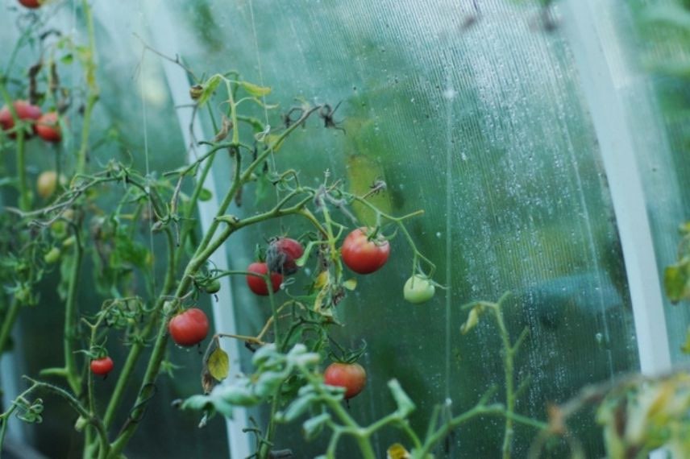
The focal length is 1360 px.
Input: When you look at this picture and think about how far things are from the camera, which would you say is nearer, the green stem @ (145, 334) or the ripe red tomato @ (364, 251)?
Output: ripe red tomato
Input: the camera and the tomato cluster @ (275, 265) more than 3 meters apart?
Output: No.
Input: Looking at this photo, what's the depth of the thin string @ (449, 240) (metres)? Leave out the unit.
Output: 1.72
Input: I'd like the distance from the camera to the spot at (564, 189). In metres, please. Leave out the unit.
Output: 1.59
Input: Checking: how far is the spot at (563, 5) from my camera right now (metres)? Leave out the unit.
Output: 1.52
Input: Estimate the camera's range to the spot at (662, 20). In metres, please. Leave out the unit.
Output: 1.44
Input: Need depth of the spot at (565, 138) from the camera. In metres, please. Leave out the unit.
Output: 1.57
